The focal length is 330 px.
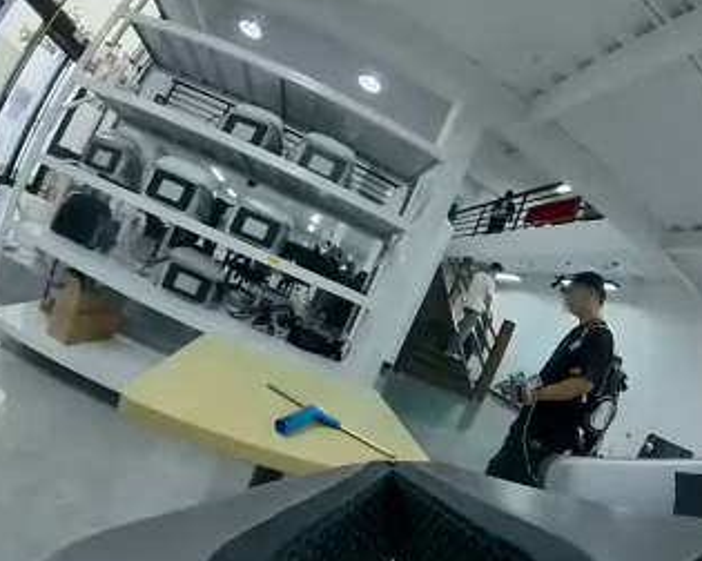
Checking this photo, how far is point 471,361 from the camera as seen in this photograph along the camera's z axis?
495.8 centimetres

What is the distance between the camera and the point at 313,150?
1.648 metres

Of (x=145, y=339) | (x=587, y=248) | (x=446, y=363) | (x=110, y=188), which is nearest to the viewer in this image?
(x=110, y=188)

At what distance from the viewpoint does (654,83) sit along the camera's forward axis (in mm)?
1431

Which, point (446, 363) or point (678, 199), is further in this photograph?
point (446, 363)

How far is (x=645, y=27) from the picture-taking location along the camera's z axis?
116.5cm

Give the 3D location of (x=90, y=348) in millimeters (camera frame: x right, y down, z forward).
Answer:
(-1413, 345, 1585)

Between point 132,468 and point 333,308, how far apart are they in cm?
473.1

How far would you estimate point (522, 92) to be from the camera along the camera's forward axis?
219.8 cm

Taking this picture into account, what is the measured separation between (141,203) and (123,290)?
0.406m

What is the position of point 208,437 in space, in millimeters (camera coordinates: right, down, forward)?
(-230, 245, 488)

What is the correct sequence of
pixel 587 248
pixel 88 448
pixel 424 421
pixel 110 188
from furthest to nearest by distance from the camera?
pixel 587 248 → pixel 424 421 → pixel 110 188 → pixel 88 448

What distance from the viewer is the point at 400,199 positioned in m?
2.067

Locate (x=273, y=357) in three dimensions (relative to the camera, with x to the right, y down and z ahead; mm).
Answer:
(-251, 243, 1053)

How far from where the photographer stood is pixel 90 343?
1630 mm

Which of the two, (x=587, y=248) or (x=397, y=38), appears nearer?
(x=397, y=38)

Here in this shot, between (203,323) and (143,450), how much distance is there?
644mm

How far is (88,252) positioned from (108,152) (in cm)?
53.8

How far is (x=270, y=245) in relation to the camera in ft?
5.599

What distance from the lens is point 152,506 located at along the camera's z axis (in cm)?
102.6

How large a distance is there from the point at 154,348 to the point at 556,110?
121.80 inches

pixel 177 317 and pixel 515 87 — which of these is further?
pixel 515 87

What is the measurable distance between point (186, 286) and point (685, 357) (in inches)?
198.71
